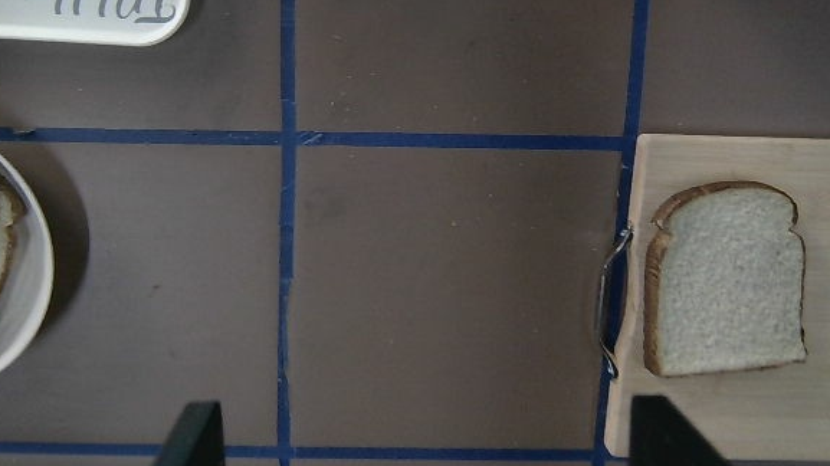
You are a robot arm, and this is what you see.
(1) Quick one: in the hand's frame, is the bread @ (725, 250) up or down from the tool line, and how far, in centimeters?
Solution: down by 2.8
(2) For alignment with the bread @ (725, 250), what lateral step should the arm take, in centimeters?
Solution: right by 22.4
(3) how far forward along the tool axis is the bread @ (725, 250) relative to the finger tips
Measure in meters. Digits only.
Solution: 0.288
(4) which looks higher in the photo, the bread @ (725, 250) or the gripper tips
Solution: the bread @ (725, 250)
